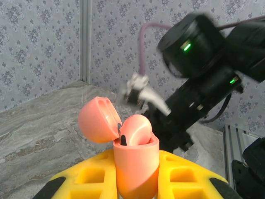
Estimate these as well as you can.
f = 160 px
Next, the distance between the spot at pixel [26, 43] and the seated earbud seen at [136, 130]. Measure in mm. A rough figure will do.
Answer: 658 mm
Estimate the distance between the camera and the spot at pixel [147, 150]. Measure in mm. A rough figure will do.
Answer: 65 mm
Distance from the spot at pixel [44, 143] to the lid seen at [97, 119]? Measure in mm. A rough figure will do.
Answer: 451 mm
